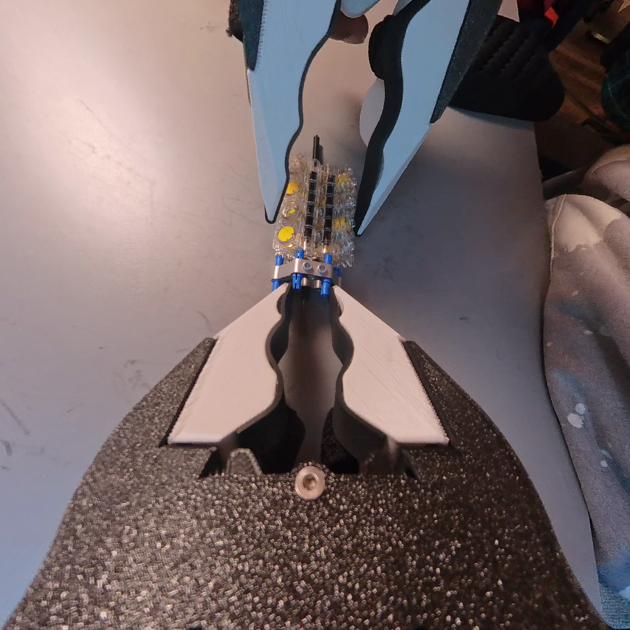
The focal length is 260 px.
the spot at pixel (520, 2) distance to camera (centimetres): 69.3
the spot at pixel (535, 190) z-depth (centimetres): 24.8
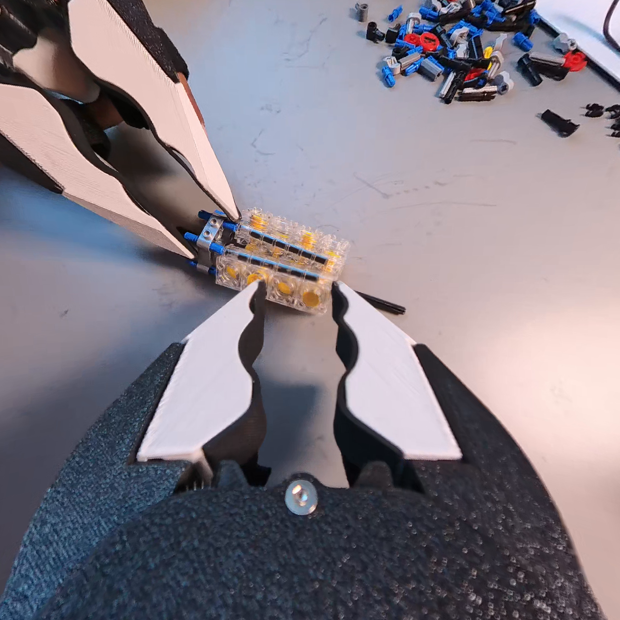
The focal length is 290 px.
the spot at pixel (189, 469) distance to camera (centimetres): 5.9
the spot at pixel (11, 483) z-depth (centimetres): 14.9
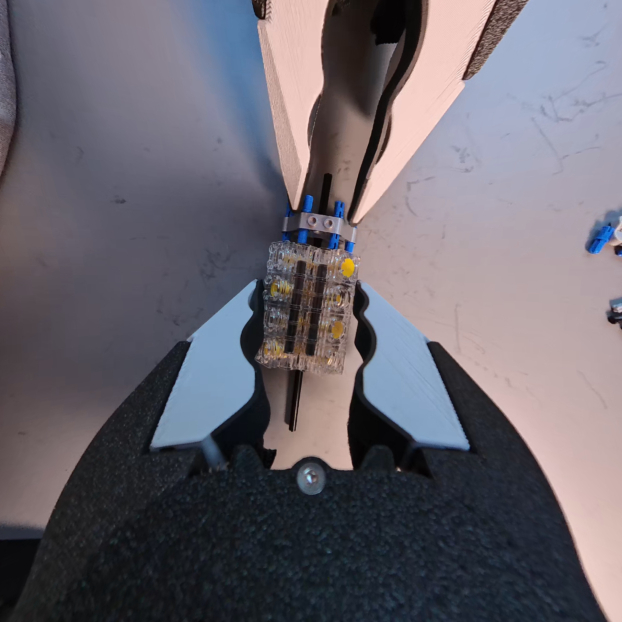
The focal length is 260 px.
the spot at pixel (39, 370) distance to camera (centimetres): 16.1
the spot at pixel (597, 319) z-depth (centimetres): 15.8
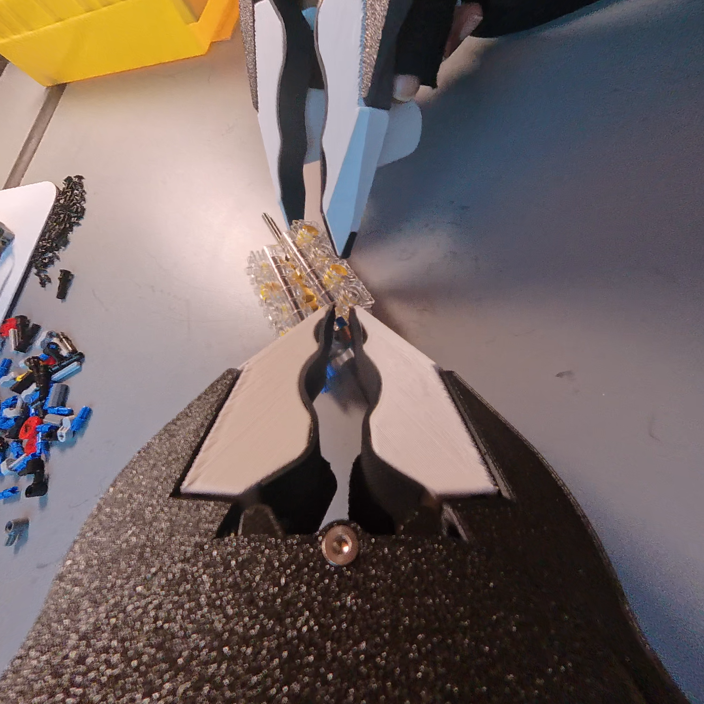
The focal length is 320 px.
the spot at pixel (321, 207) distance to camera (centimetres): 15.2
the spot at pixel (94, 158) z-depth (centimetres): 30.0
